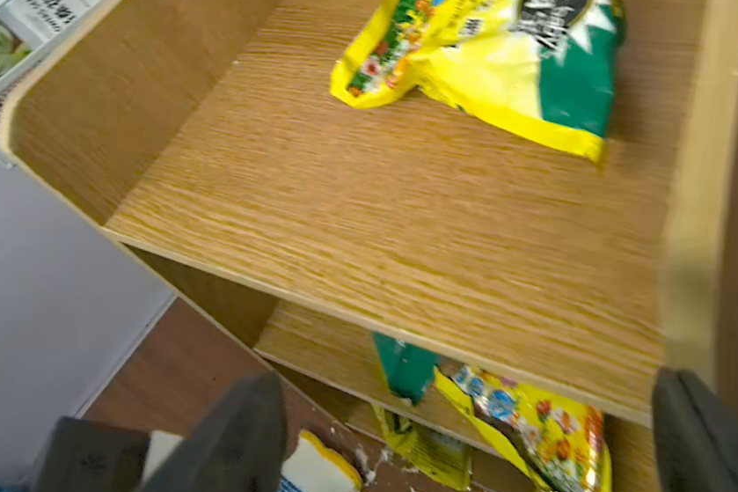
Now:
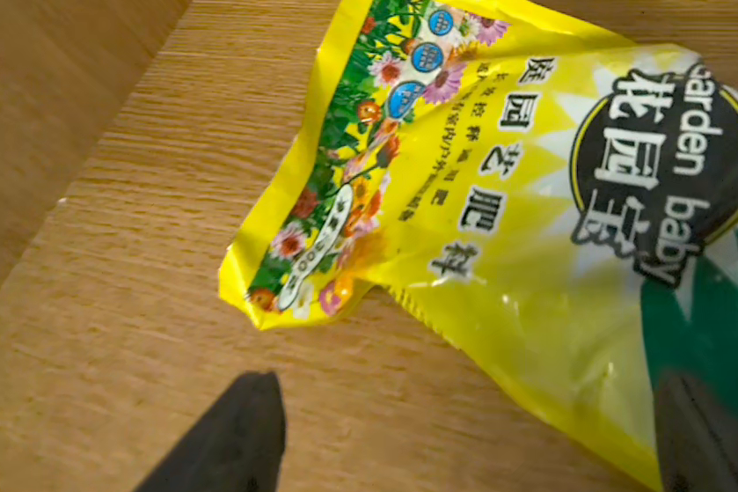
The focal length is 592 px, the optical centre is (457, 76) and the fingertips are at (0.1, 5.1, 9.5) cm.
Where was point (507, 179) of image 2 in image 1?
[485, 12]
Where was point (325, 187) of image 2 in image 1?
[393, 42]
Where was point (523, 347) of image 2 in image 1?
[484, 80]
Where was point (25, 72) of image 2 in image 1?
out of view
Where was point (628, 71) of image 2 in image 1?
out of view
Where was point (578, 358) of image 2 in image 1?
[508, 82]
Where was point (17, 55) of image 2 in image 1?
out of view
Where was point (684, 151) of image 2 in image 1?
out of view
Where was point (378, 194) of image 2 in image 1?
[421, 33]
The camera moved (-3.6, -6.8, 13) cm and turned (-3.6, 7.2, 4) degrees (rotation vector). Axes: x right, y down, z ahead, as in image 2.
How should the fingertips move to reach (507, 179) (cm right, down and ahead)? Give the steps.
Same point in image 1: (485, 12)
Lens distortion: small
Without the rotation = (485, 12) rotated by (3.6, -7.2, -4) degrees = (405, -25)
Shift in y = -25 - 179 = -204 px
Pixels from centre = -25 - 76 = -101 px
Depth = (focal length * move down - pixels from centre * move ahead) / shift = (592 * (-6.8) - (-101) * 13) / (-204) = (-4025.6 - (-1313)) / (-204) = -2712.6 / (-204) = 13.3 cm
Right of the camera: about 1.1 cm
Down from the camera: about 2.1 cm
Offset = (right, down, depth) - fingertips = (1.1, 2.1, 13.3) - (0.1, 5.1, 9.5) = (1.0, -3.0, 3.8) cm
If I closed now, would that point be between the fingertips? no
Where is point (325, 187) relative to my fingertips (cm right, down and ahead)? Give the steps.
Same point in image 1: (393, 42)
Lens distortion: small
Without the rotation = (393, 42) rotated by (3.6, -7.2, -4) degrees = (312, 11)
Shift in y = 11 - 187 = -176 px
Pixels from centre = 11 - 76 = -65 px
Depth = (focal length * move down - pixels from centre * move ahead) / shift = (592 * (-6.8) - (-65) * 13) / (-176) = (-4025.6 - (-845)) / (-176) = -3180.6 / (-176) = 18.1 cm
Right of the camera: about -4.0 cm
Down from the camera: about 3.2 cm
Offset = (right, down, depth) - fingertips = (-4.0, 3.2, 18.1) - (0.1, 5.1, 9.5) = (-4.1, -1.9, 8.6) cm
If I closed now, would that point be between the fingertips? no
